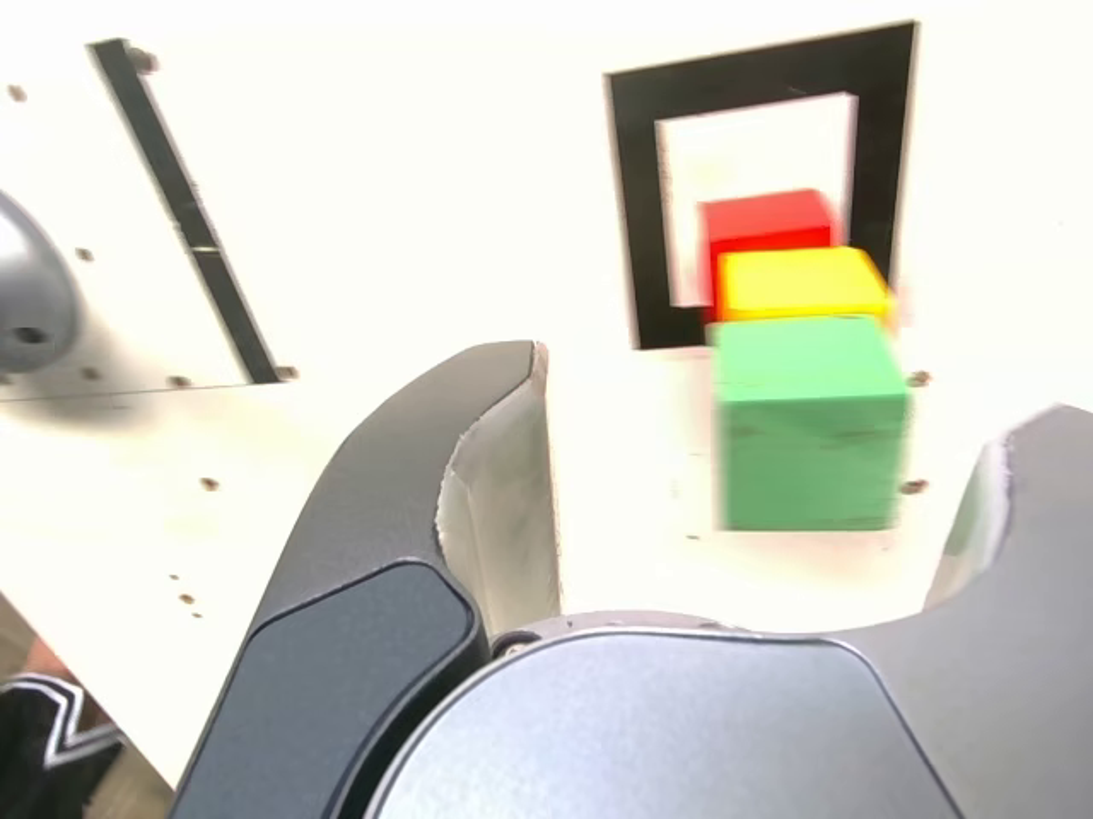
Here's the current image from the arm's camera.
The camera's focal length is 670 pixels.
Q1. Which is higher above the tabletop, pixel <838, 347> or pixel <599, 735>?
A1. pixel <599, 735>

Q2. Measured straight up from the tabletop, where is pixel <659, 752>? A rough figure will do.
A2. 9 inches

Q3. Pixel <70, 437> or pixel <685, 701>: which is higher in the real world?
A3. pixel <685, 701>

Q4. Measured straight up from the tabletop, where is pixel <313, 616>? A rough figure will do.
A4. 8 inches

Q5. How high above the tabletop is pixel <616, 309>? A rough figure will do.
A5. 0 inches

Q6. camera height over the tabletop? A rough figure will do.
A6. 10 inches

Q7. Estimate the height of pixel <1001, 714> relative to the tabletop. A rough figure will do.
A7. 8 inches

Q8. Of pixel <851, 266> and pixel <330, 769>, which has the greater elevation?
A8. pixel <330, 769>

